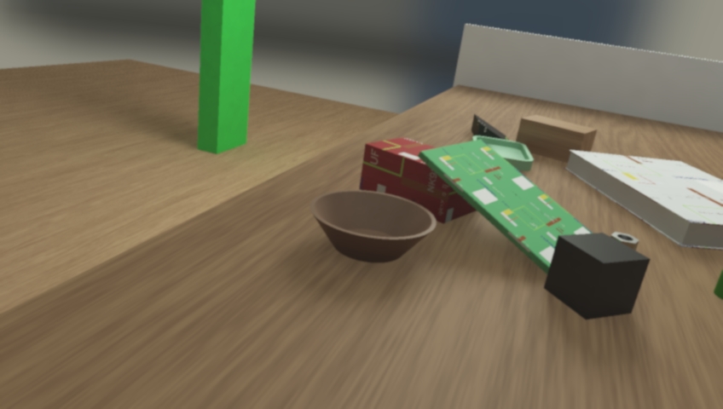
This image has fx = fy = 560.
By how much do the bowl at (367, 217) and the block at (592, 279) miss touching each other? 0.078m
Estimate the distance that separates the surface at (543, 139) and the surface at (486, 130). 0.076m
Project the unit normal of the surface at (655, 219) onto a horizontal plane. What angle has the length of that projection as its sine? 90 degrees
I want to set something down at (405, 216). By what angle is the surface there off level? 54 degrees
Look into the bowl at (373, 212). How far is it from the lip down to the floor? 0.024m
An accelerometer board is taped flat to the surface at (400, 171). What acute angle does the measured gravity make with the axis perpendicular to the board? 90 degrees
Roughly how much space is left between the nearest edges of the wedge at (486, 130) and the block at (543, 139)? 0.005m
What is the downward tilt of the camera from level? 20 degrees
